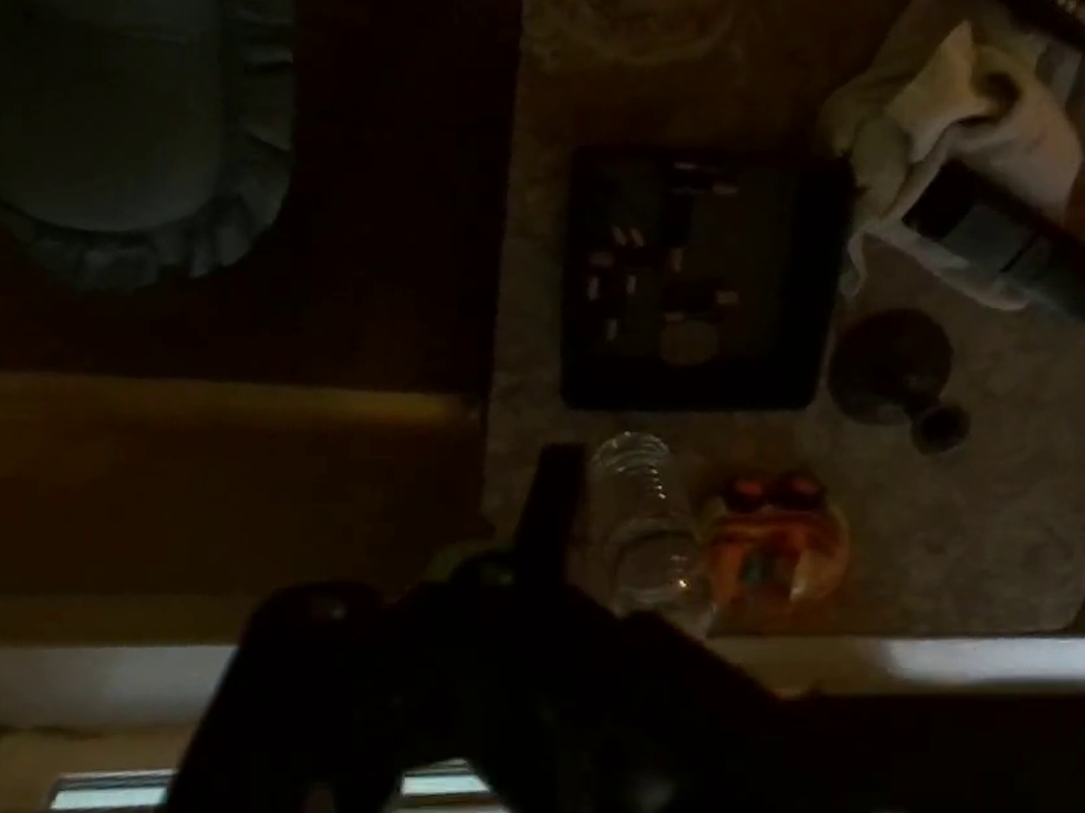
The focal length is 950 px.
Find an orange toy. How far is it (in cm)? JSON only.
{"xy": [776, 542], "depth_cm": 70.8}
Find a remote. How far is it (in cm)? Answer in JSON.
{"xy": [1057, 1], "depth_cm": 54.8}
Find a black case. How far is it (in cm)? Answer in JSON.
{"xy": [1017, 242], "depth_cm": 62.4}
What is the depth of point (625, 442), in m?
0.68
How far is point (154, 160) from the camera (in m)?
0.65
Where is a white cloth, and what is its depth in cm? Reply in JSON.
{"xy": [1031, 136], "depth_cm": 56.0}
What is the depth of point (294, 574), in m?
0.88
